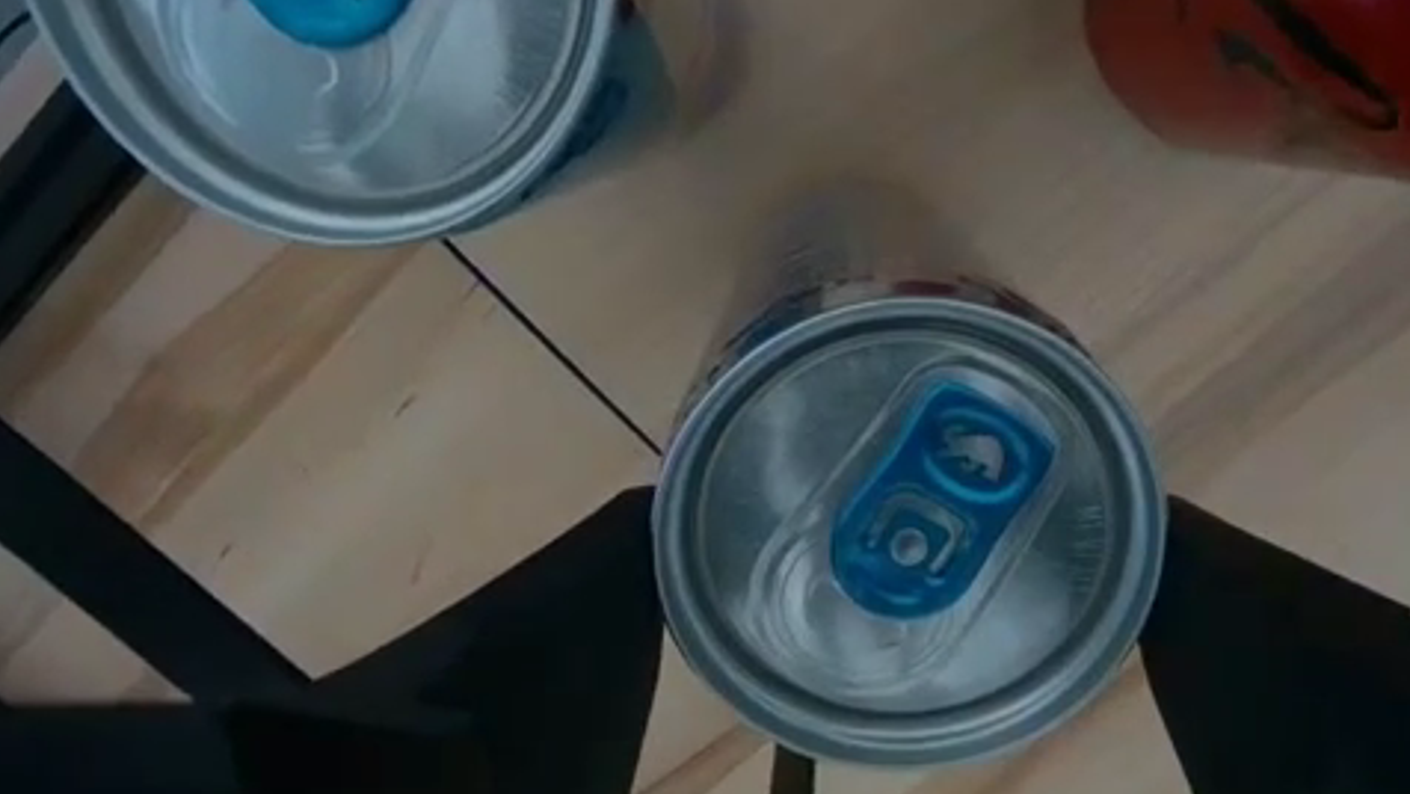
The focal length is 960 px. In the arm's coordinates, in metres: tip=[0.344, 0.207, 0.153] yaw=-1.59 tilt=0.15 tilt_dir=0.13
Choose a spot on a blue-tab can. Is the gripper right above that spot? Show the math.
Blue-tab can: pixel (907, 543)
Going straight down, the gripper lands at: (924, 550)
Gap right in the picture ≈ -0.003 m
Gap up in the picture ≈ 0.005 m
Picture right, in the arm's axes = (cos(yaw), sin(yaw)) = (cos(-1.59), sin(-1.59)) = (-0.019, -1.000)
Picture up, in the arm's axes = (-sin(yaw), cos(yaw)) = (1.000, -0.019)
Move = gap right × picture right + gap up × picture up = -0.003 × (-0.019, -1.000) + 0.005 × (1.000, -0.019) = (0.005, 0.003) m
New position = tip + move = (0.344, 0.207) + (0.005, 0.003) = (0.349, 0.210) m
Length of the move = √(0.005² + 0.003²) = 0.006 m
Lined up (within 0.02 m)? 0.006 < 0.02, so yes
